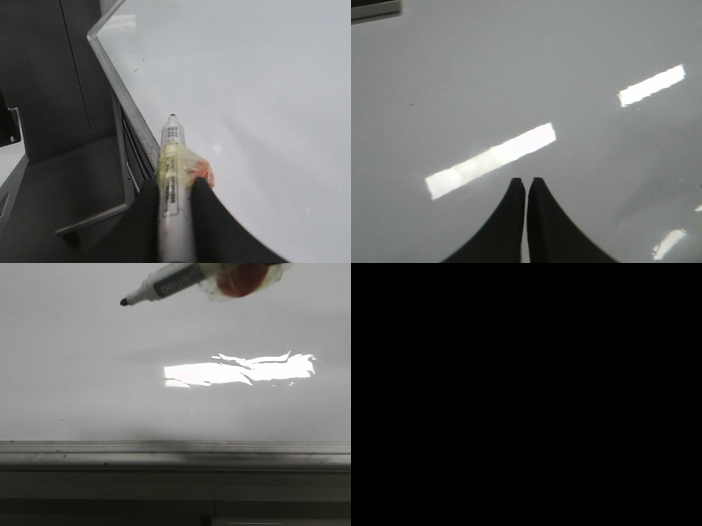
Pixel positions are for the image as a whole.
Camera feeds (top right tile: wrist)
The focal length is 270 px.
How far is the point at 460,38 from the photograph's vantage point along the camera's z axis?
41.6 cm

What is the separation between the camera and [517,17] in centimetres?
48.3

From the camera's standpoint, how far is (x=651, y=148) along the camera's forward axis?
0.361m

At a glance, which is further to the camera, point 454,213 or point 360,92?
point 360,92

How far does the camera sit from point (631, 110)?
0.398 metres

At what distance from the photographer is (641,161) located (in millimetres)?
346

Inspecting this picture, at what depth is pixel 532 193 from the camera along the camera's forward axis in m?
0.099

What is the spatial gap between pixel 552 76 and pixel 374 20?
27.5 cm

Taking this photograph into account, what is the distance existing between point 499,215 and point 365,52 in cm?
36.5

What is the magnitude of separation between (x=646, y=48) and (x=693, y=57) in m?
0.096

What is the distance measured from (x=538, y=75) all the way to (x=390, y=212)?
0.844 feet

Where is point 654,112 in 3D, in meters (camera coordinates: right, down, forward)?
(0.189, -0.012, 0.404)

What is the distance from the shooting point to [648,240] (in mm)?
284

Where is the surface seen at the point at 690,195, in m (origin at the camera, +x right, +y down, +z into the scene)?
(0.196, 0.090, 0.327)

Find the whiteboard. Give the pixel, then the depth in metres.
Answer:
(515,65), 0.406 metres

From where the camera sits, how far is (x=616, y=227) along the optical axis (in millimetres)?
287

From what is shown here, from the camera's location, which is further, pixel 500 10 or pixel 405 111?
pixel 500 10
